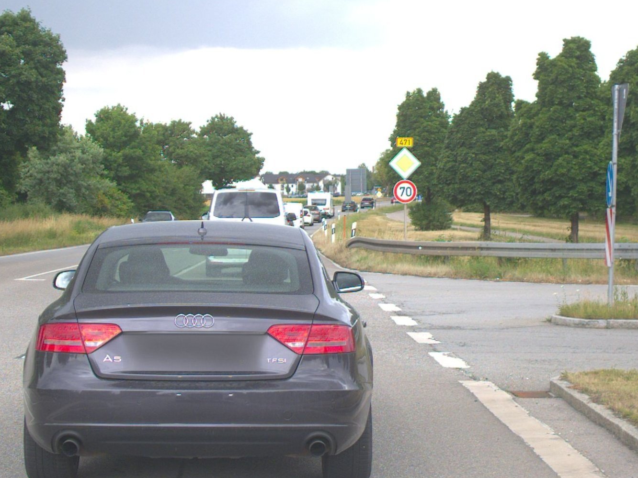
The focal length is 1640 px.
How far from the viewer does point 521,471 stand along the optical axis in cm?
931

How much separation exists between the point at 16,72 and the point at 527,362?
5264cm

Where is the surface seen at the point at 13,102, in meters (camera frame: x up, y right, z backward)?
(5.45, -12.29, -65.77)

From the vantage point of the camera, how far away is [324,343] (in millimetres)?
7859

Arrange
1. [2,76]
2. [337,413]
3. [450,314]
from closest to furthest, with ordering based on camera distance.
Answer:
1. [337,413]
2. [450,314]
3. [2,76]

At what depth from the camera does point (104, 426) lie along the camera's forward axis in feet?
25.2

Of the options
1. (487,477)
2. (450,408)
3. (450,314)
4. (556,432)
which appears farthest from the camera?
(450,314)

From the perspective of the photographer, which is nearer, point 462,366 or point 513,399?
point 513,399

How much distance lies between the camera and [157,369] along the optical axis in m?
7.79

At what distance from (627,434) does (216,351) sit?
3817 mm

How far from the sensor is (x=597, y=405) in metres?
11.8

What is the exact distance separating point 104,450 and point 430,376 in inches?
285

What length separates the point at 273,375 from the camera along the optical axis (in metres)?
7.73

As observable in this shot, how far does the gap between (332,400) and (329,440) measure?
191 mm

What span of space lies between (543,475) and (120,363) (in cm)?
277

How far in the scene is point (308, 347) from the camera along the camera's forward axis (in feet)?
25.6

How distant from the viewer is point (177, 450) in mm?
7699

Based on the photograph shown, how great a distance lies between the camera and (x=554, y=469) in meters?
9.38

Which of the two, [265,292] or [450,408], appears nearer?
[265,292]

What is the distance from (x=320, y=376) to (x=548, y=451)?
2.82 meters

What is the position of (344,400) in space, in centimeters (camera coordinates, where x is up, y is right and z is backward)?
(-76, 12, -783)

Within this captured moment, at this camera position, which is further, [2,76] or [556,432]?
[2,76]

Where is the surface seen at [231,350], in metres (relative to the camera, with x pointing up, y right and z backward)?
(-0.52, -0.41, -7.75)
